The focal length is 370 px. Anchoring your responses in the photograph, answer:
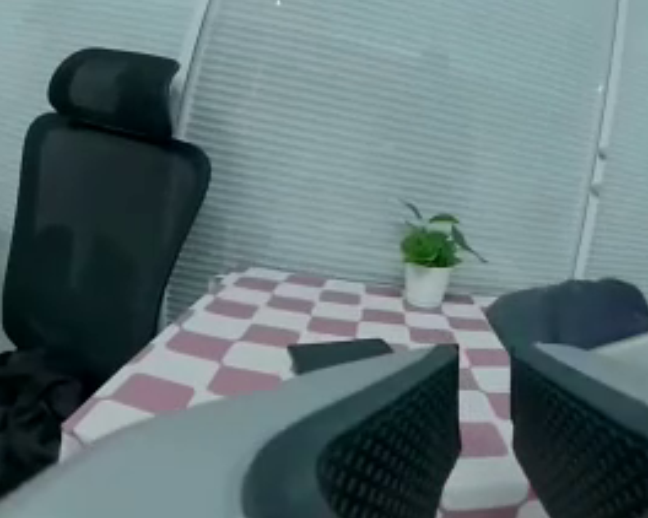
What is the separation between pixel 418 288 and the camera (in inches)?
31.19

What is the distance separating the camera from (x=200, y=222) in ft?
3.233

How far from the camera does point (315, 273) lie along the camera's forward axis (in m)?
0.961

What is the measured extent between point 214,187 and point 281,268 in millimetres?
252

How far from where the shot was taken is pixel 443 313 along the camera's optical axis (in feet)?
2.558

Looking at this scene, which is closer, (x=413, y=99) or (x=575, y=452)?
(x=575, y=452)

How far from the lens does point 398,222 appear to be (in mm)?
909

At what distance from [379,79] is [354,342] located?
0.602m

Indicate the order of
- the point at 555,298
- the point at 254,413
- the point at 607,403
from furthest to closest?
the point at 555,298 > the point at 254,413 > the point at 607,403

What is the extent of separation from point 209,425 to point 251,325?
596 millimetres

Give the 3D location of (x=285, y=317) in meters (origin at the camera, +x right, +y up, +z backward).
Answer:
(-0.068, -0.103, -0.707)

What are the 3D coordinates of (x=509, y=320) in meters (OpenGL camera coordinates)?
(0.092, -0.036, -0.178)

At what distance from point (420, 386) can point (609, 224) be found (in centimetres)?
105.1

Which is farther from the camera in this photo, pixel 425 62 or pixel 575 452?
pixel 425 62

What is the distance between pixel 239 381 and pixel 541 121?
866mm

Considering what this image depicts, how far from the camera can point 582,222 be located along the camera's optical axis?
2.733 ft

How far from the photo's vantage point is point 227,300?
74.6 cm

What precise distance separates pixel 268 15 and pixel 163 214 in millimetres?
517

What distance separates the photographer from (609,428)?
6.0 cm

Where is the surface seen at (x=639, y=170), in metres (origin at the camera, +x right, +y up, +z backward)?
(0.874, 0.221, -0.767)

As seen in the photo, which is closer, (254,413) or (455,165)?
(254,413)

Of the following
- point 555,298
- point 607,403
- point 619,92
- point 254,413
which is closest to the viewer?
point 607,403

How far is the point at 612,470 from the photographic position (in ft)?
0.198
